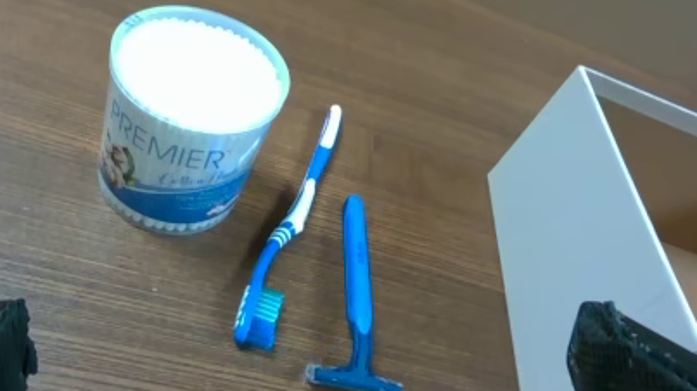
**Question:** How far away does the container at x=173, y=166 sit from the point where this was shot, in inches? Round it.
**Answer:** 9 in

**Question:** In gripper-forward terms, how far away is the toothbrush at x=262, y=301 from the tips, in inches? Round it.
**Answer:** 5 in

**Question:** how far left-right is the container at x=173, y=166 relative to the hand
[inches] Round it.
**Answer:** left 2 in

